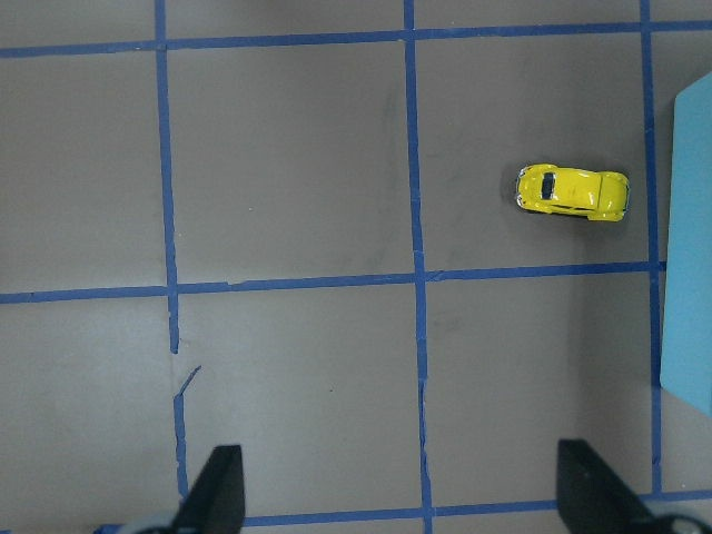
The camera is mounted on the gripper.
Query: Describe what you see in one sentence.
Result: A small yellow toy car sits on a grey surface marked with a grid of blue lines, with a light blue object at the right edge and two dark gripper fingers at the bottom.
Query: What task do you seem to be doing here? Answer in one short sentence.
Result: I seem to be getting ready to pick up or move a toy car on a taped grid.
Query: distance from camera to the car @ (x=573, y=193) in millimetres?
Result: Approx. 479 mm
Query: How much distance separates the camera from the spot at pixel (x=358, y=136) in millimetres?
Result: Approx. 512 mm
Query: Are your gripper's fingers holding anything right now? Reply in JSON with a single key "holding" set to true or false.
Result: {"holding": false}
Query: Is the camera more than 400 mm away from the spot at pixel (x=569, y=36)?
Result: Yes
